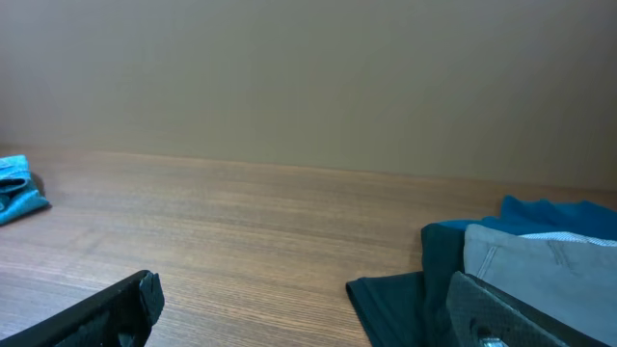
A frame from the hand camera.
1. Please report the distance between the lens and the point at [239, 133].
Its depth is about 652 millimetres.
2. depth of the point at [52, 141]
Maybe 779 millimetres.
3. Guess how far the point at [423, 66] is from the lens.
It's about 519 millimetres away.
